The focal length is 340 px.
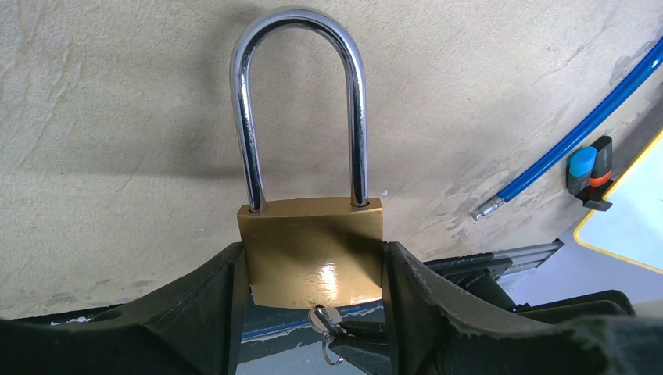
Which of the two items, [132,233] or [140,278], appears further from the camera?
[140,278]

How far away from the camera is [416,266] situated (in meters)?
0.110

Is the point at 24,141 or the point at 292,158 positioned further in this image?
the point at 292,158

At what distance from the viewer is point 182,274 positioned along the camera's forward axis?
0.202m

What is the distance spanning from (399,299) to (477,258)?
37.6cm

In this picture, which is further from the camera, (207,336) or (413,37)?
(413,37)

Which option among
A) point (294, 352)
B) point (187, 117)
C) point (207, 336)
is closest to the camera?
point (207, 336)

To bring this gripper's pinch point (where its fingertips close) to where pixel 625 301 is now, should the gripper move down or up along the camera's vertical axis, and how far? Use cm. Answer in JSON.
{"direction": "down", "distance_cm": 2.3}

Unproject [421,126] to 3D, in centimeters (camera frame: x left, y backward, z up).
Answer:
(-5.2, -20.7, 4.0)

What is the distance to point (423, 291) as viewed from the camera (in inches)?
3.57

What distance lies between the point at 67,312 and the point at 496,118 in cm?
29.2

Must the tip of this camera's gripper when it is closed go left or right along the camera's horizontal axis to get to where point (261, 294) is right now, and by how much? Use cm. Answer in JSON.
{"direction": "left", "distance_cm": 2.4}

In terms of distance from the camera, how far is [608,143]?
0.357 m

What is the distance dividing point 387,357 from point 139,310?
0.362 ft

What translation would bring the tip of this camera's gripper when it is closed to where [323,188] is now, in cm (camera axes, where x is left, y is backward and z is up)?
(0.0, -5.8, 2.6)

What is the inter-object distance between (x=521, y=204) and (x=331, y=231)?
0.347 meters

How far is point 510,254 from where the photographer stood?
52.6 cm

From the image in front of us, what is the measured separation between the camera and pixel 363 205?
0.425 ft

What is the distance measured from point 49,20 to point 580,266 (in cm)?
77.7

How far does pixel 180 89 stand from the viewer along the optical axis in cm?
12.6

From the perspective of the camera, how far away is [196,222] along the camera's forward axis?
6.98 inches

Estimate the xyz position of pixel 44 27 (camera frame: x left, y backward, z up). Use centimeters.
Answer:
(8.4, -9.6, 4.7)

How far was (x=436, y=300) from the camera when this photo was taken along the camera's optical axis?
0.273 feet

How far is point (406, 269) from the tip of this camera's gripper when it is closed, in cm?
4.9

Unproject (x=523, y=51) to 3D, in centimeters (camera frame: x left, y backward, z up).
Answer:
(-11.4, -20.3, 8.5)

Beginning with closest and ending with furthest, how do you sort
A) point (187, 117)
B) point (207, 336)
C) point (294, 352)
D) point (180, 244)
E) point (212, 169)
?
1. point (207, 336)
2. point (187, 117)
3. point (212, 169)
4. point (180, 244)
5. point (294, 352)

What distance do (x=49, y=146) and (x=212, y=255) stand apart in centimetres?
10.3
